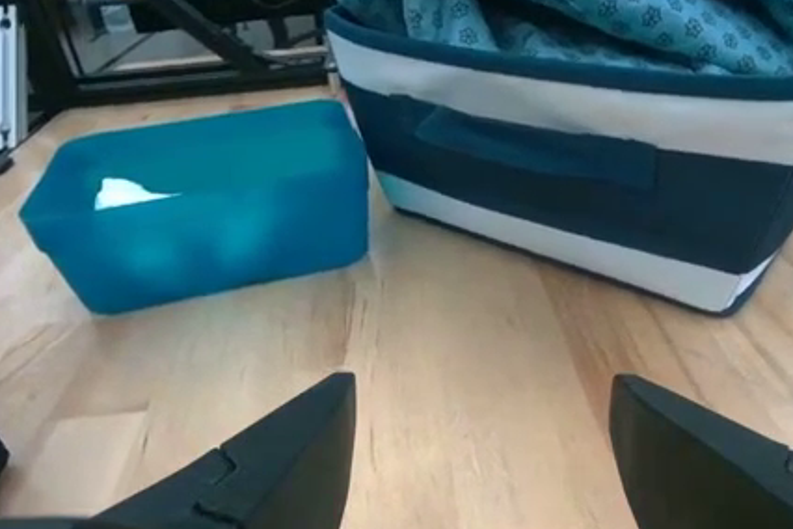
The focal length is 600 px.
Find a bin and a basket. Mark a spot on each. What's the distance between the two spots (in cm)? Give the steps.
Bin: at (200, 215), depth ≈ 32.2 cm
Basket: at (591, 196), depth ≈ 29.9 cm
Difference in the image plane ≈ 20.4 cm
Depth difference = 32.2 - 29.9 = 2.3 cm
Distance = √(difference in the image plane² + depth difference²) = √(20.4² + 2.3²) = 20.5 cm
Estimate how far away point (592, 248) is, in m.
0.33
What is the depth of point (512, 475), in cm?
24.5
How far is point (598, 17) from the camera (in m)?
0.29
